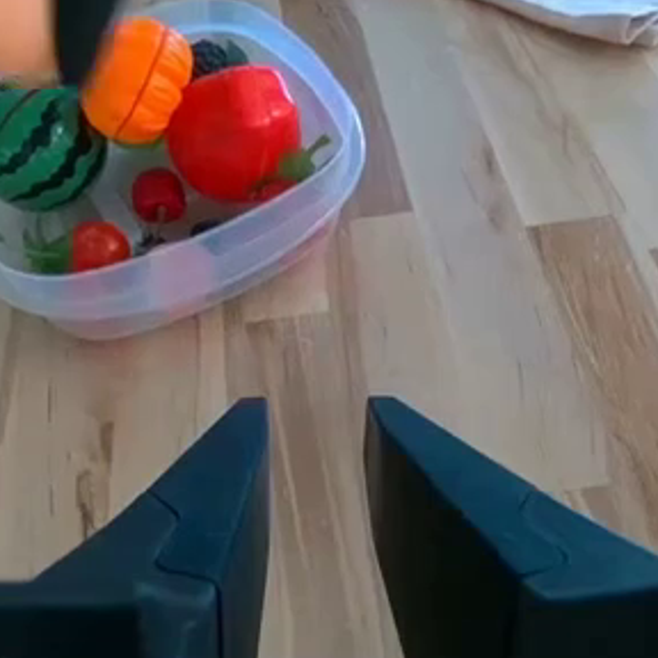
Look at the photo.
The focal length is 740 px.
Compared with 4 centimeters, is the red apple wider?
yes
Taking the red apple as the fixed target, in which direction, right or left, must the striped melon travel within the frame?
right
